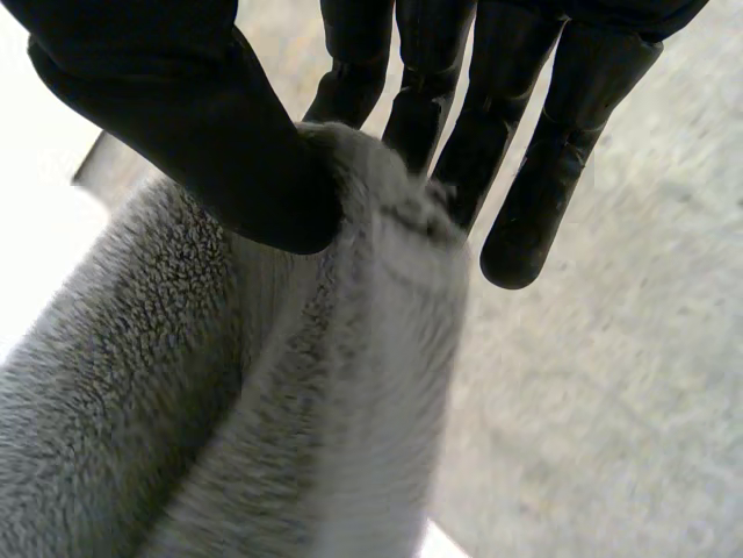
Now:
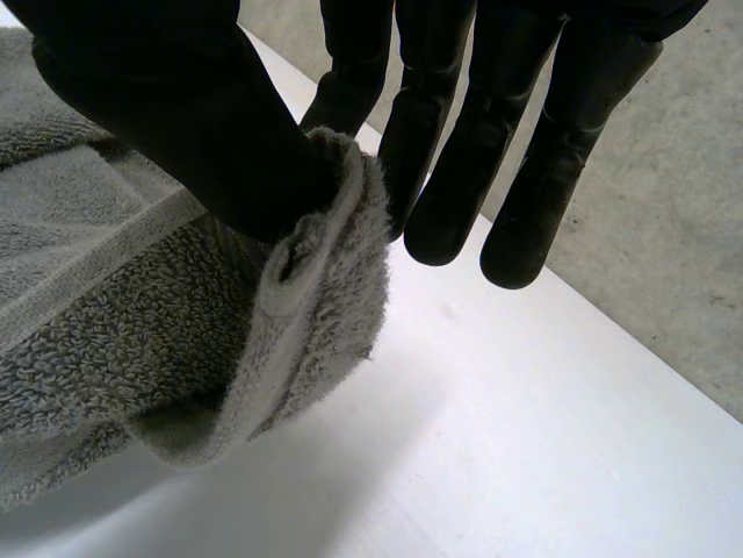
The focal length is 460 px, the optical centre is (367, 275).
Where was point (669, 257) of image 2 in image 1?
[483, 465]
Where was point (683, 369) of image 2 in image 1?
out of view
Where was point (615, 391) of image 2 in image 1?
out of view
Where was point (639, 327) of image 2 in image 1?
[462, 536]
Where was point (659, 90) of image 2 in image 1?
[465, 312]
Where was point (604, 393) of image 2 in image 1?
out of view
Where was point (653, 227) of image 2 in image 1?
[467, 435]
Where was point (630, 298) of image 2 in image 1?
[453, 505]
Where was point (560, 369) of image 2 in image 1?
out of view
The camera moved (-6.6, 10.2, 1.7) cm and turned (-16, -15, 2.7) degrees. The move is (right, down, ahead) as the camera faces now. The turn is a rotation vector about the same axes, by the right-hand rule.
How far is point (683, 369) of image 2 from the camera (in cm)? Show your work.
Same point in image 1: out of view, so can't triangulate
Depth ≈ 63.0 cm
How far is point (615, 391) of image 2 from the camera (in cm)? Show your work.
Same point in image 1: out of view, so can't triangulate
Depth ≈ 51.8 cm
